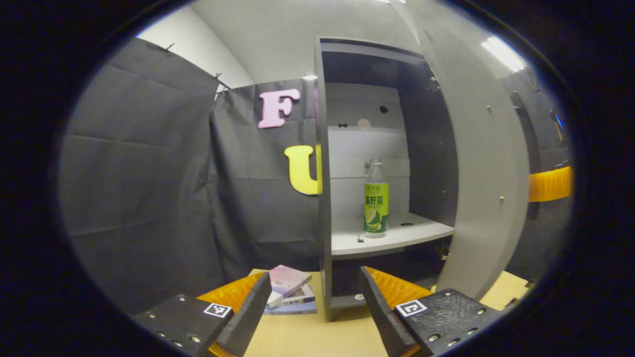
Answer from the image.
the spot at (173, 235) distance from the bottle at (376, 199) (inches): 35
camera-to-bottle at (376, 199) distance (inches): 15
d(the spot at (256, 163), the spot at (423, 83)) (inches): 36
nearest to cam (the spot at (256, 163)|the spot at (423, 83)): spot at (423, 83)
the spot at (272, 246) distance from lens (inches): 34
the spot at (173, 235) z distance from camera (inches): 22
